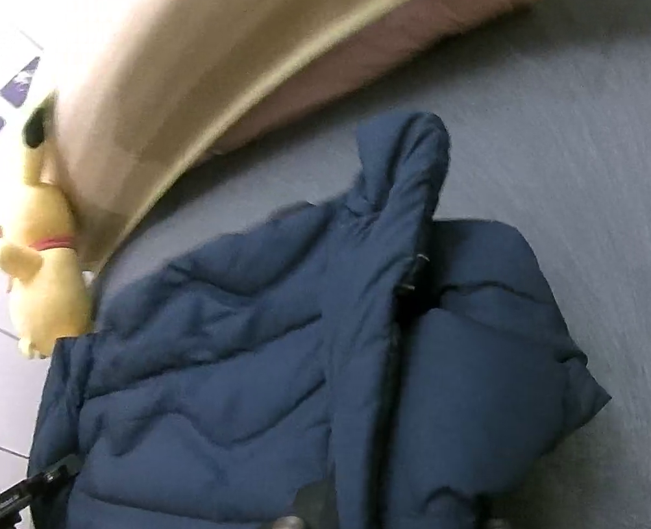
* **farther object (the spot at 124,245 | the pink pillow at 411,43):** the spot at 124,245
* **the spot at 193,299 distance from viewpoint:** 0.248 m
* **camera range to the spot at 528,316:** 0.106 m
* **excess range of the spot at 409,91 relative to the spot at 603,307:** 0.230 m
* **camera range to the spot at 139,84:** 0.378 m
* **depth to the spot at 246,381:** 0.207 m
